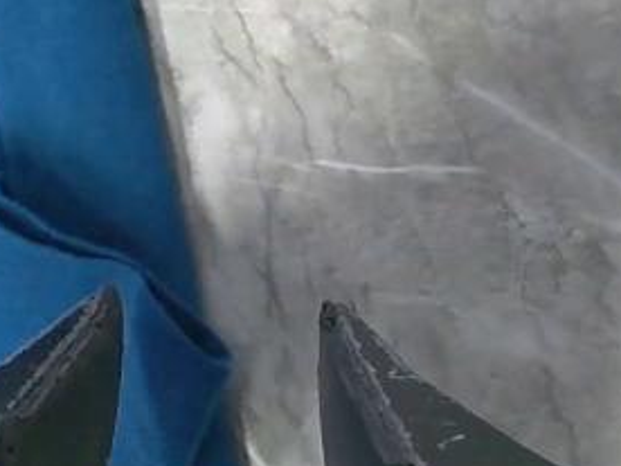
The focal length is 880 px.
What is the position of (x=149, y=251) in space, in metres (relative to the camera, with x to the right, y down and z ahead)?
(-0.032, 0.004, 0.175)

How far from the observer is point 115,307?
14.1 cm

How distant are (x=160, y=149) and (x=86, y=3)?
0.111ft

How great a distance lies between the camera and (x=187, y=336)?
167mm

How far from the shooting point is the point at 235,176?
0.570 feet

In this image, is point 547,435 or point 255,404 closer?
point 547,435

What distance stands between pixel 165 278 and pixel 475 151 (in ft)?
0.216

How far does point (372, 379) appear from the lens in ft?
0.351

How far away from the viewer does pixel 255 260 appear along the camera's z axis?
172mm

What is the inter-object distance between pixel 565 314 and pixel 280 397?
57 millimetres

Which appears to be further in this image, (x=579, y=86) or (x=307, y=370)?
(x=307, y=370)

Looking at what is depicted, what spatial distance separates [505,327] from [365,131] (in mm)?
42

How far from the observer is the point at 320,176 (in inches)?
6.48

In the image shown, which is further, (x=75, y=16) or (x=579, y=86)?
(x=75, y=16)

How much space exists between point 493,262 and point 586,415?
2.8 centimetres

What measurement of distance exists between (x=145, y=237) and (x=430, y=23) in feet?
0.227

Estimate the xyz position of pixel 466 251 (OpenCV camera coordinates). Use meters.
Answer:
(0.026, 0.003, 0.151)

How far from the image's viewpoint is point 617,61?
13.8 centimetres

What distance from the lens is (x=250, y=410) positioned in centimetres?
17.3

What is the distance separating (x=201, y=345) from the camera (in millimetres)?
167

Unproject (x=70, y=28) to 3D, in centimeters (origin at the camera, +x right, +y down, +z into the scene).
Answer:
(-4.9, -4.2, 17.7)
